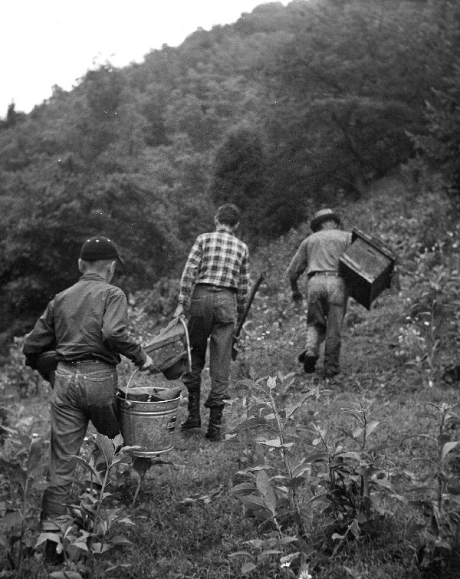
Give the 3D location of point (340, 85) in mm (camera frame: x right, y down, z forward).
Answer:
(3702, -6863, 21547)

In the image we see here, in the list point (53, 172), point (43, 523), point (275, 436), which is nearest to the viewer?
point (43, 523)

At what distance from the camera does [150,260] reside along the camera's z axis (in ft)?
78.8

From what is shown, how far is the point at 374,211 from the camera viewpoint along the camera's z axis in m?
17.3

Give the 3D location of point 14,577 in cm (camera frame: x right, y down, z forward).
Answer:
(-118, 157, 351)

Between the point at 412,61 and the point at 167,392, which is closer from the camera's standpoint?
the point at 167,392

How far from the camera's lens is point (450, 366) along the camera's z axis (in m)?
6.71

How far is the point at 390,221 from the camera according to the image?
49.1ft

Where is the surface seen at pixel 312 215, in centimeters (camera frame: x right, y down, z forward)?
(248, -224, 1925)

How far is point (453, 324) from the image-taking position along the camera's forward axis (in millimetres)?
7492

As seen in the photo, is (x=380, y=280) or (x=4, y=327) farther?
(x=4, y=327)

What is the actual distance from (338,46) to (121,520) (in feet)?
68.6

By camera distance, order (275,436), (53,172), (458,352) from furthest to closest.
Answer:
(53,172)
(458,352)
(275,436)

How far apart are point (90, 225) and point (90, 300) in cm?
1968

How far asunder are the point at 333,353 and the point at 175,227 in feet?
62.2

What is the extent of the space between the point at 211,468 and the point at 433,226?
904 cm

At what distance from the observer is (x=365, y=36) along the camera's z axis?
21.1 metres

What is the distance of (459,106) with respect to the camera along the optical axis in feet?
41.5

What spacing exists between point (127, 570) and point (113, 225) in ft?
68.4

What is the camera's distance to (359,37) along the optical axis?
2109 centimetres

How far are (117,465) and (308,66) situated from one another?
20223mm

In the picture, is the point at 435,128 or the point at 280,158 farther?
the point at 280,158

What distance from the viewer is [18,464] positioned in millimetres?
3650
